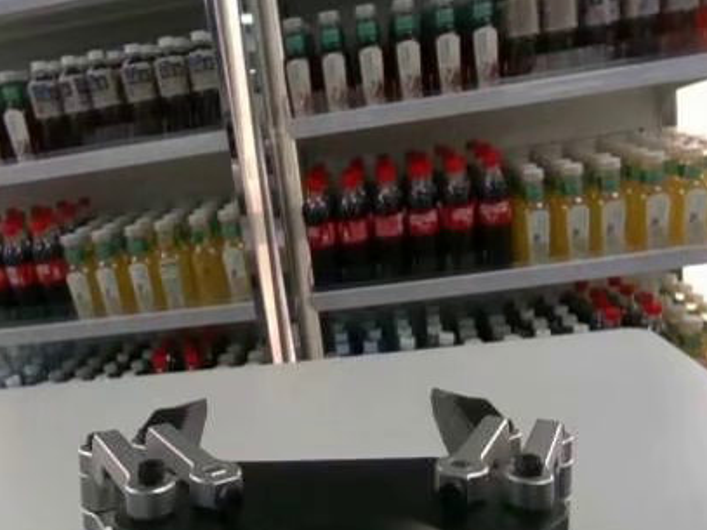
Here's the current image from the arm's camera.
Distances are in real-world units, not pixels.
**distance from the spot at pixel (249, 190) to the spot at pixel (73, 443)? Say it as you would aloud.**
Sixty centimetres.

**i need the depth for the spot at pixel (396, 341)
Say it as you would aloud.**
One hundred twenty-eight centimetres.

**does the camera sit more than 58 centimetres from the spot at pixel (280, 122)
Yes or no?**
Yes.

